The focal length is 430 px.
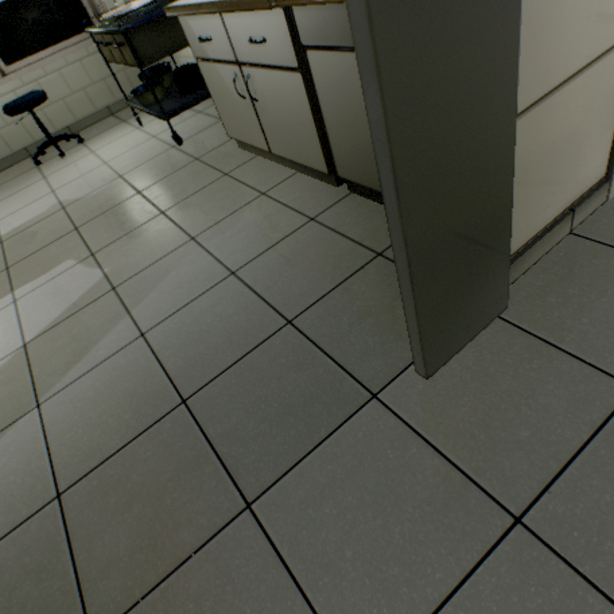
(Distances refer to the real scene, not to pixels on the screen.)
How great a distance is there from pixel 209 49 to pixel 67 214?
5.37 ft

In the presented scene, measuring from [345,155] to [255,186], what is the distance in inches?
31.1

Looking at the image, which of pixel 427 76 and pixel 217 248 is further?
pixel 217 248

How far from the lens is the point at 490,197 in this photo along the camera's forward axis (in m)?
1.12

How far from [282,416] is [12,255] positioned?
8.50ft

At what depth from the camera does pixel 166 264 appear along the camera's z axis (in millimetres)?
2306

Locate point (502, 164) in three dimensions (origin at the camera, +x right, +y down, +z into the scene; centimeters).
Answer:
(50, -36, 109)

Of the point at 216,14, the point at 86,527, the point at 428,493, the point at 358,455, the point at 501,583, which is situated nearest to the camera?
the point at 501,583

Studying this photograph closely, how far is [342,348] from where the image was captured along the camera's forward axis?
61.8 inches

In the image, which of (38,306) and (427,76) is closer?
(427,76)

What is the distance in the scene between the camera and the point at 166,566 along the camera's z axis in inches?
47.6

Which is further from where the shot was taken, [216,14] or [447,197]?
[216,14]

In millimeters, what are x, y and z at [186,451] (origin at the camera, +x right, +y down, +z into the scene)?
(-403, 481, 1448)

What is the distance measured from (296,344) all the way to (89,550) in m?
0.92

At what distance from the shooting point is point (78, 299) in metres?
2.31

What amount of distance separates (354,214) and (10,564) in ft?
6.18

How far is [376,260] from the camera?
185cm

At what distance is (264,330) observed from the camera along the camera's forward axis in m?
1.75

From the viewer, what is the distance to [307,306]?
1.77 meters

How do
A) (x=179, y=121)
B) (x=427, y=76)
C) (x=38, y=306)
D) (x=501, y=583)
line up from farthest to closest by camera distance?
1. (x=179, y=121)
2. (x=38, y=306)
3. (x=501, y=583)
4. (x=427, y=76)

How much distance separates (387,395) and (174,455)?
28.9 inches

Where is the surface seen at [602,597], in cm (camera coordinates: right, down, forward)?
(61, 60, 92)

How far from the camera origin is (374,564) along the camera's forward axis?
1074 millimetres
